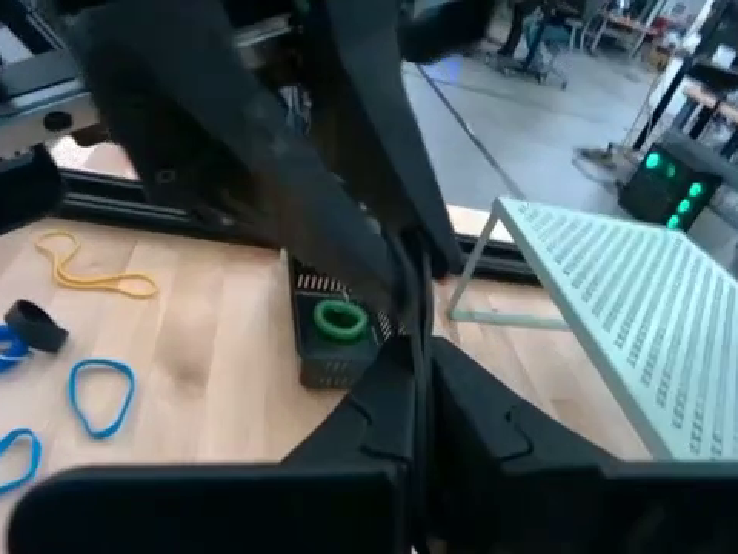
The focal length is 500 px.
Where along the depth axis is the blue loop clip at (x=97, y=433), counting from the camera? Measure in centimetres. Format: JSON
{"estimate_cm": 34.7}
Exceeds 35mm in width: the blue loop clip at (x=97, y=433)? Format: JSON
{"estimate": true}
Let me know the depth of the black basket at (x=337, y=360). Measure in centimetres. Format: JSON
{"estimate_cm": 40.8}
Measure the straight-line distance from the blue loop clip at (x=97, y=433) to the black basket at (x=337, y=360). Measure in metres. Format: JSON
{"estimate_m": 0.179}
